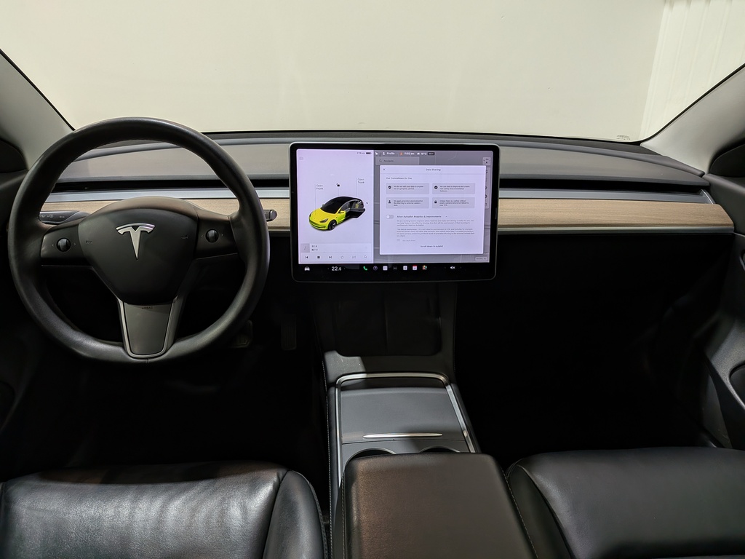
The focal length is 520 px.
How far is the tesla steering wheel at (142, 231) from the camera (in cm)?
78.0
